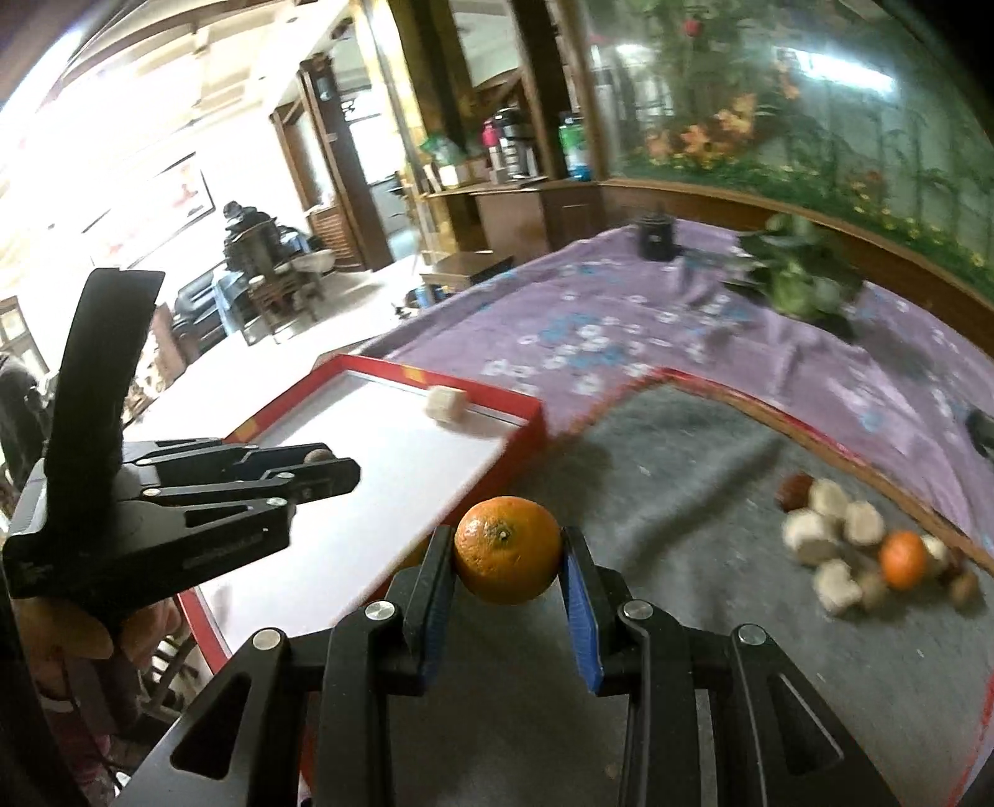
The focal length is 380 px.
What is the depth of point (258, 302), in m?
2.46
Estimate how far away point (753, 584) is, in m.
0.16
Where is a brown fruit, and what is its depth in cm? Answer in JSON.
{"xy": [792, 494], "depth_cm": 17.4}
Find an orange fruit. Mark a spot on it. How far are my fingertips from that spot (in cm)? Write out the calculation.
Where the fingertips would meet: at (504, 546), depth ≈ 12.9 cm
Orange fruit: at (509, 544), depth ≈ 10.5 cm
Ahead = object depth - fingertip depth = 10.5 - 12.9 = -2.4 cm
Right of the fingertips ≈ 0.1 cm
Down from the fingertips ≈ -0.8 cm
Distance = √(ahead² + right² + down²) = √((-2.4)² + 0.1² + (-0.8)²) = 2.5 cm
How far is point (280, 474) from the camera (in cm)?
14.2
